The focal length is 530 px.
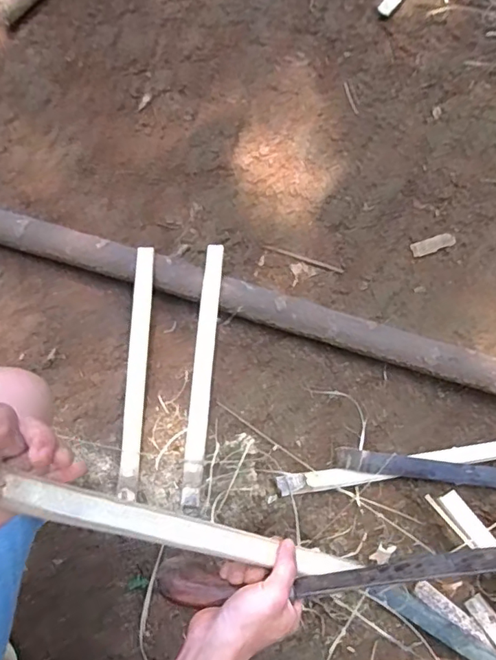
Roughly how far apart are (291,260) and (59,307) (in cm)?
41.6

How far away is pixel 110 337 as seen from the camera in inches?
35.63

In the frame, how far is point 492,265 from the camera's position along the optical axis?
98.9 centimetres

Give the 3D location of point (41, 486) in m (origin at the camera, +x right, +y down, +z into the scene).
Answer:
(-0.144, 0.111, 0.362)

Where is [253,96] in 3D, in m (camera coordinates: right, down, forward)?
(0.013, -0.469, 1.182)

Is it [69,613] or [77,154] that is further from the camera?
[77,154]

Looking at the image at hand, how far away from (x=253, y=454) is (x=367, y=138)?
69.9 cm

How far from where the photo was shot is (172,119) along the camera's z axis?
3.824 feet

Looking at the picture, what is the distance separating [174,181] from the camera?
1099 mm

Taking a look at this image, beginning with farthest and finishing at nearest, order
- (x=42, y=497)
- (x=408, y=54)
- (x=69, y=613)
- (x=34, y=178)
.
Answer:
(x=408, y=54) → (x=34, y=178) → (x=69, y=613) → (x=42, y=497)

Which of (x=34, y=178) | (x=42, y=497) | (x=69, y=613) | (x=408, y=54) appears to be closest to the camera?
(x=42, y=497)

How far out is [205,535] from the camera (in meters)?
0.43

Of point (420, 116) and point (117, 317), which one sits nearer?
point (117, 317)

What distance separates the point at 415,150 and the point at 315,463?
67.6 centimetres

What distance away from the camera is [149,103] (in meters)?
1.18

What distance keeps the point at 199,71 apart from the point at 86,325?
635 millimetres

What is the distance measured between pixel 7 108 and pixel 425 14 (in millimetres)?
914

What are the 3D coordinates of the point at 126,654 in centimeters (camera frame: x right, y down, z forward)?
(-16.2, 43.2, 65.0)

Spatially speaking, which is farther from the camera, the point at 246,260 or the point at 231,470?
the point at 246,260

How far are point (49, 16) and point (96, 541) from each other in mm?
1158

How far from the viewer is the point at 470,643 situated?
648 mm

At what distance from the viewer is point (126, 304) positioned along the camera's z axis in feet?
3.09

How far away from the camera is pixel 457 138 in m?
1.13
